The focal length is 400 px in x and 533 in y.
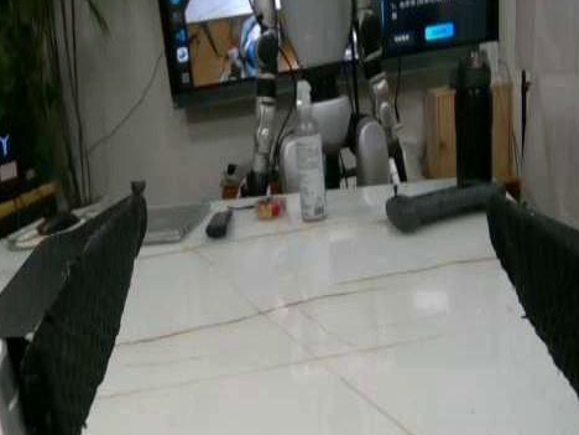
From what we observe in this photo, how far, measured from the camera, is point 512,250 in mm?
113

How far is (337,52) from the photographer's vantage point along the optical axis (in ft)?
3.644

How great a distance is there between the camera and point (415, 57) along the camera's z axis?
233.8 centimetres

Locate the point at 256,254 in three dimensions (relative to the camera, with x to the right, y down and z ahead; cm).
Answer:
(-6.1, 5.1, 75.1)

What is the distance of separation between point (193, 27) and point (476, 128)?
2.144 metres

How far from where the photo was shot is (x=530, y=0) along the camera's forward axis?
1830 millimetres

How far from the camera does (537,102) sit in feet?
6.022

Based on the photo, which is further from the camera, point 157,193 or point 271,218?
point 157,193

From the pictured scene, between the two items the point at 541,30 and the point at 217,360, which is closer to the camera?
the point at 217,360

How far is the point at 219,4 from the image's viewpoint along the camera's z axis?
2.482 m

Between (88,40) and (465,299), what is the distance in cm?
298.4

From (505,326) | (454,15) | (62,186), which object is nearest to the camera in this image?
(505,326)

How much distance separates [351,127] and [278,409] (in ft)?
2.882

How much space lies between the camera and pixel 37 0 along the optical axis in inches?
99.11

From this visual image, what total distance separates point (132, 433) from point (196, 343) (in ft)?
0.437

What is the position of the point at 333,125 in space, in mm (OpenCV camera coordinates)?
(127, -200, 1154)

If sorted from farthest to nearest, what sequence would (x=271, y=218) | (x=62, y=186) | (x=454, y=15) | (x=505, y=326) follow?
(x=62, y=186) > (x=454, y=15) > (x=271, y=218) > (x=505, y=326)

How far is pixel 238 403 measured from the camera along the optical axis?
425mm

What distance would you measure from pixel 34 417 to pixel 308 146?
76.3cm

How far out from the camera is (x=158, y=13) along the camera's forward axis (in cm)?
264.3

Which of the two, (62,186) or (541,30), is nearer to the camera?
(541,30)

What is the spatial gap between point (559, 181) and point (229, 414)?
1.767 m

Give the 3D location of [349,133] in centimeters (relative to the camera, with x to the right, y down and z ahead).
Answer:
(17.9, -18.9, 119.0)
